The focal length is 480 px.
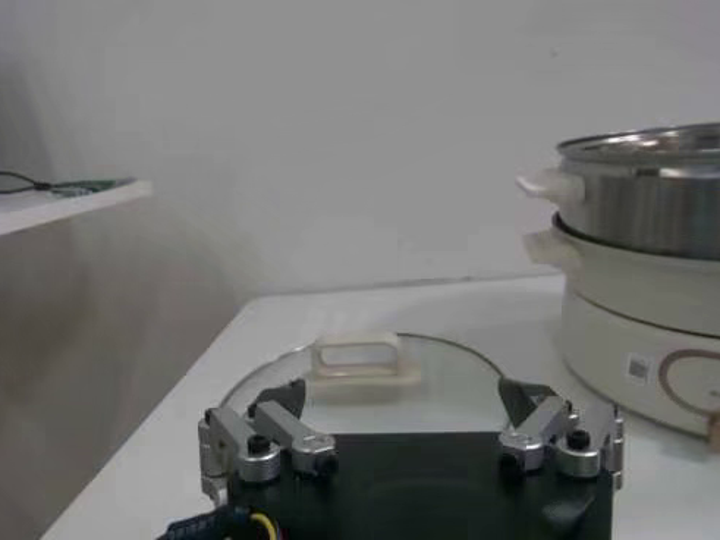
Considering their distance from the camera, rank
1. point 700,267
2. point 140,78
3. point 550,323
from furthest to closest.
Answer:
1. point 140,78
2. point 550,323
3. point 700,267

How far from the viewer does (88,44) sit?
0.75 meters

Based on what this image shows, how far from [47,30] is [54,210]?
0.43 m

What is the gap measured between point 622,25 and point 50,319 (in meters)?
1.04

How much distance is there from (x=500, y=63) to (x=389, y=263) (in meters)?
0.34

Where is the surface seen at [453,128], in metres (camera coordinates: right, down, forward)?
(0.140, -0.210, 0.712)

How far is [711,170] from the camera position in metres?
0.30

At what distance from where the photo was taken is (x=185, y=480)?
0.39 metres

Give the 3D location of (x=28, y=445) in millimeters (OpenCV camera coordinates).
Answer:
(-659, 348, 972)

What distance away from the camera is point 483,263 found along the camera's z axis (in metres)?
0.77

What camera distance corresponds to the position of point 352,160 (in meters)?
0.74

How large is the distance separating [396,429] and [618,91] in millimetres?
573

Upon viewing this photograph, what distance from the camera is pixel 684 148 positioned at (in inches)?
19.84

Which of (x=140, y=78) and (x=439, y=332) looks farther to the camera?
(x=140, y=78)

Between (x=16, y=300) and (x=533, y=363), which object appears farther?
(x=16, y=300)

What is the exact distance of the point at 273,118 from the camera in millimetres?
742

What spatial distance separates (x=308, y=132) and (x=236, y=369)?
1.222ft

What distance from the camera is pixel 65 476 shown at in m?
0.99

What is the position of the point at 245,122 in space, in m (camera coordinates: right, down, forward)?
(-0.175, -0.226, 0.749)

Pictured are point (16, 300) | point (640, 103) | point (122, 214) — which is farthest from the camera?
point (16, 300)

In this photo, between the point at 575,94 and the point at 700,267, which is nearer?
the point at 700,267

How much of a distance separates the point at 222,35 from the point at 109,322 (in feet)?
1.73

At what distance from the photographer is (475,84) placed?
69.0cm
